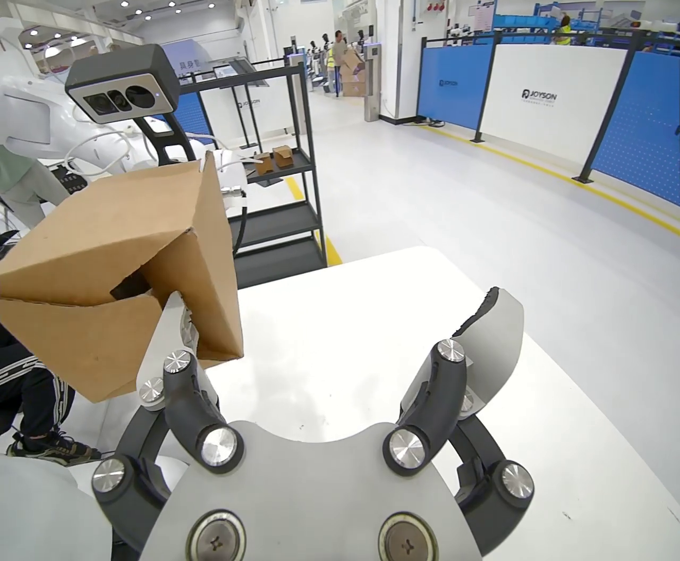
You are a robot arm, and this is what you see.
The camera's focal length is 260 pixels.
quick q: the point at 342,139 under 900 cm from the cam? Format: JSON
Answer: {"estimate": true}
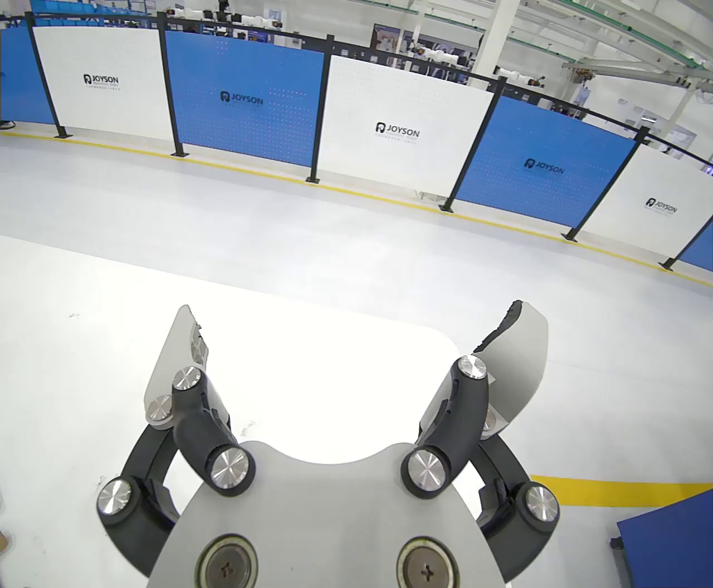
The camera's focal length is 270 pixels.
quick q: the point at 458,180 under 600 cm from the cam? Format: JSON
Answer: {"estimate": true}
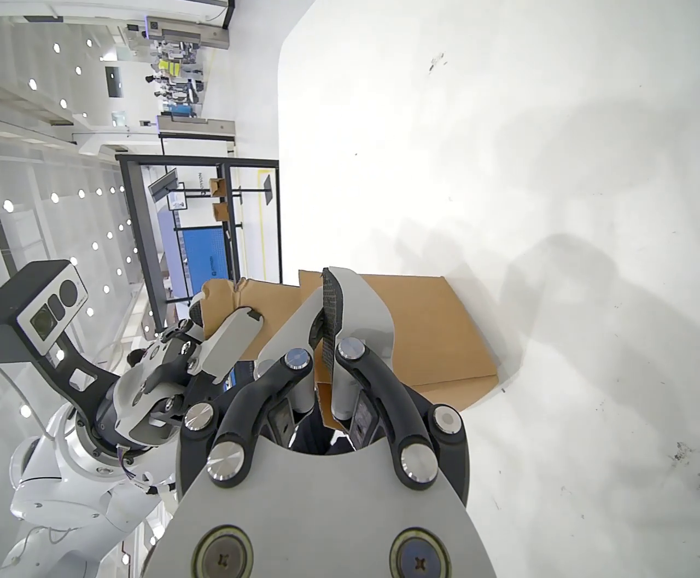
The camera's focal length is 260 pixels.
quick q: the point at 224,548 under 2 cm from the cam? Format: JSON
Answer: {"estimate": false}
